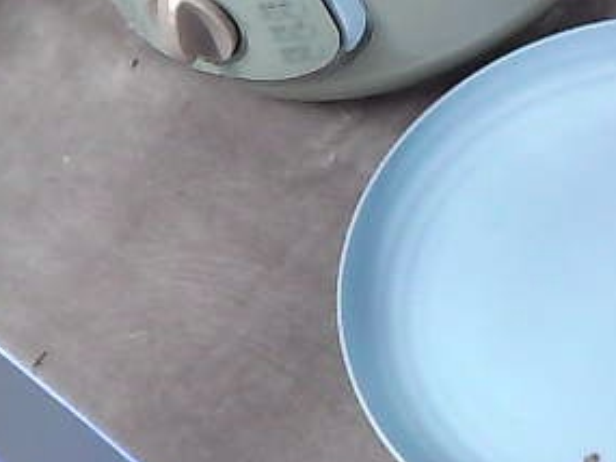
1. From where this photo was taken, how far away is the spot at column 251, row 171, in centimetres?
44.1
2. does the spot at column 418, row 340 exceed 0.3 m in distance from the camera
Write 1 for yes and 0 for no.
1
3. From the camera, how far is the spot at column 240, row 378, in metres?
0.396
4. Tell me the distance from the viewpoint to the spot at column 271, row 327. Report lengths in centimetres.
40.2
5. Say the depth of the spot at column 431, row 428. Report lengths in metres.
0.351
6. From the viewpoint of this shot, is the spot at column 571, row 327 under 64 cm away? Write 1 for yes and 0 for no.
1
